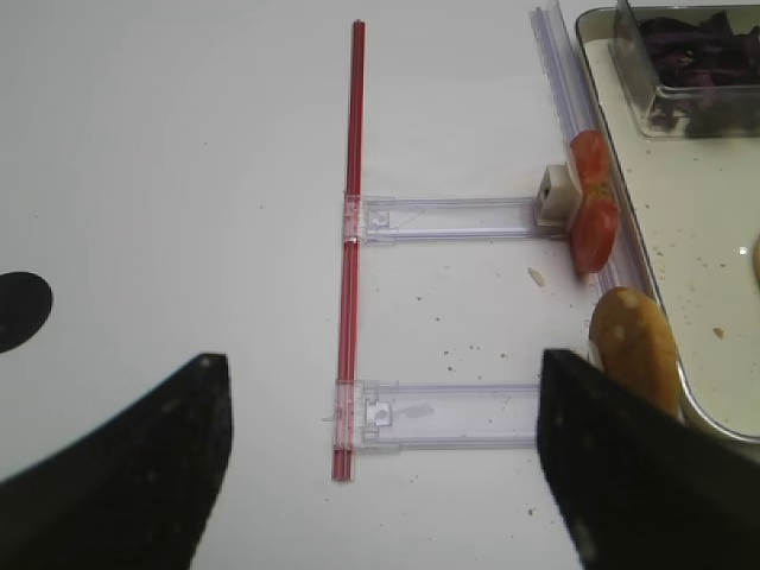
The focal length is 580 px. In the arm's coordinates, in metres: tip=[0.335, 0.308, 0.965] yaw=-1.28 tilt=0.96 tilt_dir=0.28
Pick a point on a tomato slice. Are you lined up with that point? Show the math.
Tomato slice: pixel (597, 220)
Going straight down, the gripper lands at: (378, 541)
Gap right in the picture ≈ 0.132 m
Gap up in the picture ≈ 0.164 m
Picture right, in the arm's axes = (cos(yaw), sin(yaw)) = (cos(-1.28), sin(-1.28)) = (0.287, -0.958)
Picture up, in the arm's axes = (-sin(yaw), cos(yaw)) = (0.958, 0.287)
Move = gap right × picture right + gap up × picture up = 0.132 × (0.287, -0.958) + 0.164 × (0.958, 0.287) = (0.195, -0.079) m
Goal = tip + move = (0.335, 0.308) + (0.195, -0.079) = (0.530, 0.229) m
Distance to move = √(0.195² + (-0.079)²) = 0.210 m
Lined up (within 0.02 m)? 0.210 ≥ 0.02, so no
